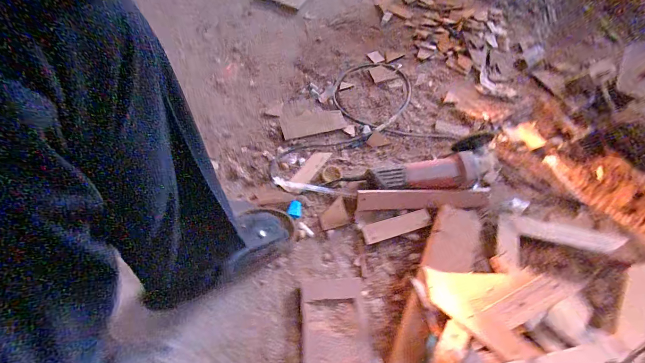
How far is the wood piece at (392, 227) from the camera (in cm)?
56.6
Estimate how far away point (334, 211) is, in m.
0.571
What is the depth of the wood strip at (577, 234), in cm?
57.3
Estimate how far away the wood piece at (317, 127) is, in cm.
69.6
